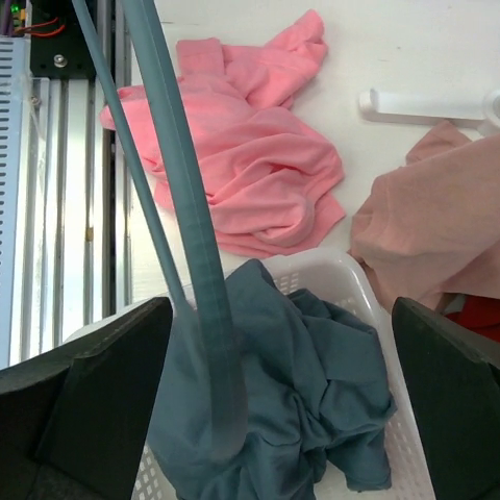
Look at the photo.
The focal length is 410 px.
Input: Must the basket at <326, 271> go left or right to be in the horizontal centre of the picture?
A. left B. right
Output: A
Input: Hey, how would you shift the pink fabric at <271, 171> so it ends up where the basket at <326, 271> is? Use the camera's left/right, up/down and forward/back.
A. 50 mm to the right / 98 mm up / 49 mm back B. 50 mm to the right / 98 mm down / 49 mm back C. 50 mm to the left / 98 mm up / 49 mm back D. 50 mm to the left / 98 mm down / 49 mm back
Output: B
